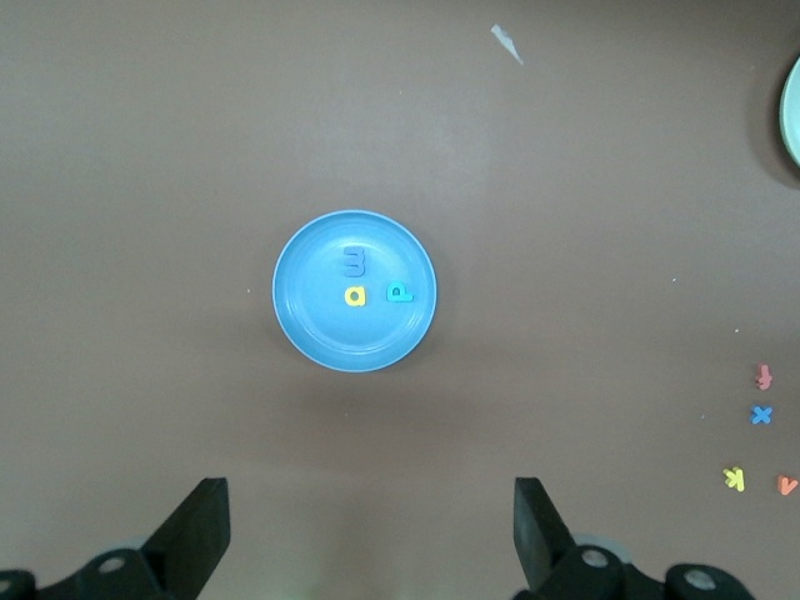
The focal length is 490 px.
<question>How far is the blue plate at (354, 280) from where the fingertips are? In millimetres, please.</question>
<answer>448 mm</answer>
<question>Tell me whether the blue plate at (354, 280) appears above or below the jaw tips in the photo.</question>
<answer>above</answer>
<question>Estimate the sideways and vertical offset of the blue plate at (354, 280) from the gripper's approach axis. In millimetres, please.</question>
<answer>left 52 mm, up 54 mm</answer>
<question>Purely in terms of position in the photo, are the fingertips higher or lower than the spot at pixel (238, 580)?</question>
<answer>higher</answer>
